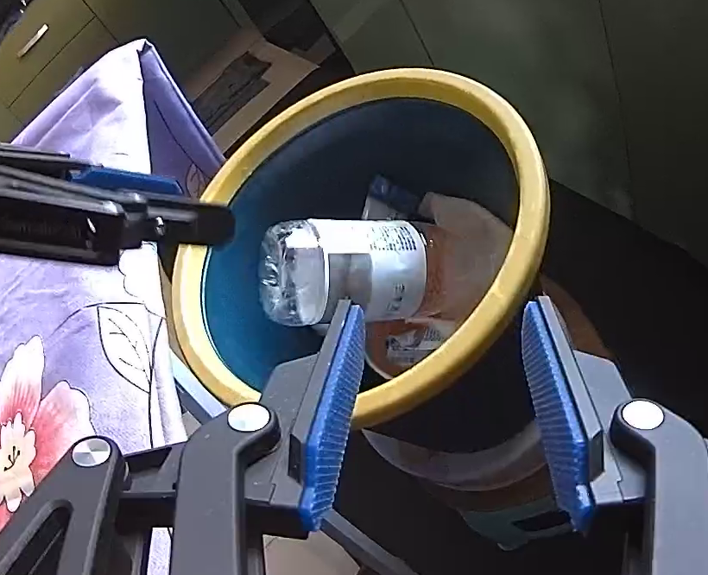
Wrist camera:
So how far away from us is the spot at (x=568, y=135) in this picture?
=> The spot at (x=568, y=135) sits about 741 millimetres away.
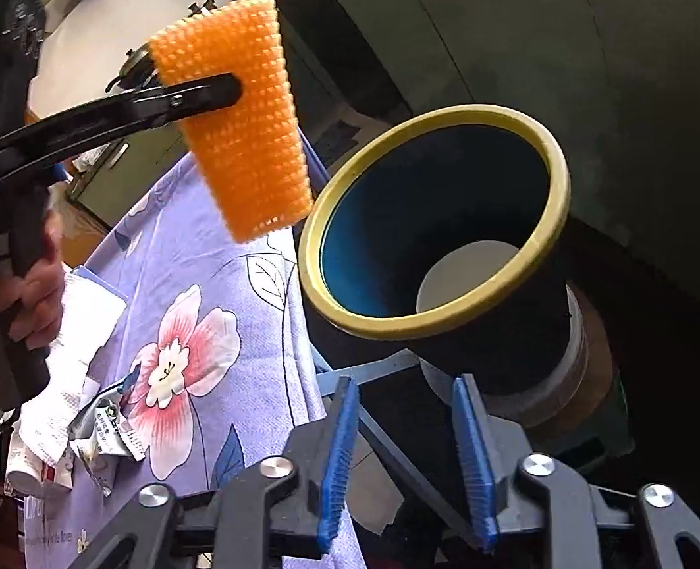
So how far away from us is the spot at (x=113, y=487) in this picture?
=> The spot at (x=113, y=487) sits about 284 millimetres away.
